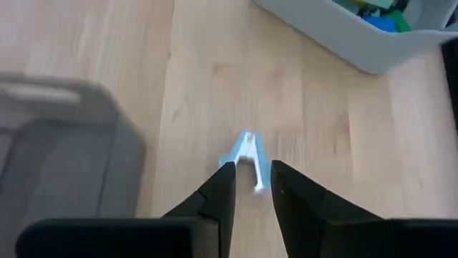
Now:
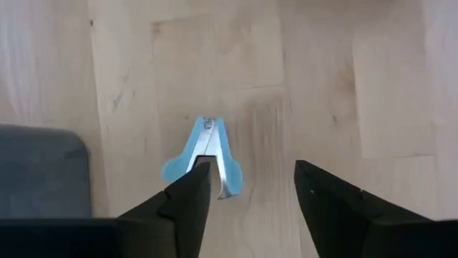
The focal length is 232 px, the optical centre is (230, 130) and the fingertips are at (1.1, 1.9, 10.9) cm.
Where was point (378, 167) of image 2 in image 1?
[365, 188]
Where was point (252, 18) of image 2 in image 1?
[284, 74]
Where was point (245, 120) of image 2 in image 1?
[272, 140]
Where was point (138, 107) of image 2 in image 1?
[193, 120]
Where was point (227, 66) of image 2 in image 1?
[264, 102]
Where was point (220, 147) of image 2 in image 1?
[258, 154]
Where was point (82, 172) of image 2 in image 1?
[139, 162]
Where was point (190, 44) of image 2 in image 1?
[239, 83]
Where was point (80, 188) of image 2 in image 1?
[136, 173]
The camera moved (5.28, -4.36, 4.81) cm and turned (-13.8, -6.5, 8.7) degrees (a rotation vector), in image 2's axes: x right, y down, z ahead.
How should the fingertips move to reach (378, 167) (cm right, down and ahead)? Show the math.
Match in image 1: (365, 188)
Lens distortion: small
Without the rotation = (365, 188) rotated by (13.8, 6.5, -8.7) degrees = (403, 109)
Parallax in y = 109 - 167 = -58 px
Pixels from centre = 109 - 130 = -21 px
Depth = (focal length * move down - pixels from centre * move ahead) / parallax = (232 * (-4.36) - (-21) * 4.81) / (-58) = (-1011.52 - (-101.01)) / (-58) = -910.51 / (-58) = 15.7 cm
Right of the camera = (x - centre x) * depth / focal length = (378 - 230) * 15.7 / 232 = 10.0 cm
Down from the camera = (y - centre y) * depth / focal length = (167 - 130) * 15.7 / 232 = 2.5 cm
From the fingertips = (right, down, depth) - fingertips = (10.0, 2.5, 15.7) - (1.1, 1.9, 10.9) = (8.9, 0.6, 4.8) cm
Would closing now pinch that exact spot? no
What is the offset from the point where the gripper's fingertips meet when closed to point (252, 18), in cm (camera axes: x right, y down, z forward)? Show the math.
Match in image 1: (284, 74)
Lens distortion: small
Without the rotation = (284, 74) rotated by (13.8, 6.5, -8.7) degrees = (305, -4)
Parallax in x = 305 - 252 = 53 px
Pixels from centre = 305 - 230 = 75 px
Depth = (focal length * move right - pixels from centre * move ahead) / parallax = (232 * 5.28 - 75 * 4.81) / 53 = (1224.96 - 360.75) / 53 = 864.21 / 53 = 16.3 cm
Right of the camera = (x - centre x) * depth / focal length = (252 - 230) * 16.3 / 232 = 1.5 cm
Down from the camera = (y - centre y) * depth / focal length = (18 - 130) * 16.3 / 232 = -7.9 cm
From the fingertips = (right, down, depth) - fingertips = (1.5, -7.9, 16.3) - (1.1, 1.9, 10.9) = (0.4, -9.8, 5.4) cm
Would closing now pinch that exact spot? no
